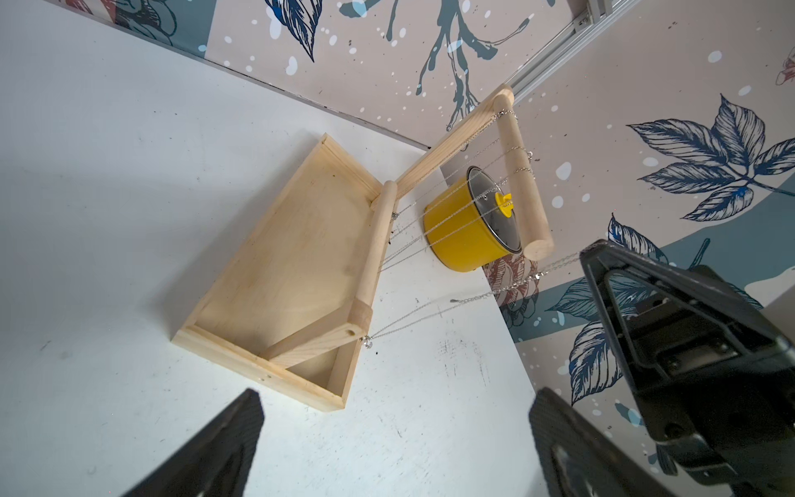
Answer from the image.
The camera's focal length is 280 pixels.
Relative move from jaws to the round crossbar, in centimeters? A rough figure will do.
10 cm to the right, 4 cm up and 15 cm forward
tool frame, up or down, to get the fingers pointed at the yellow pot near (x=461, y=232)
down
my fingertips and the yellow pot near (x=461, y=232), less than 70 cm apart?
yes
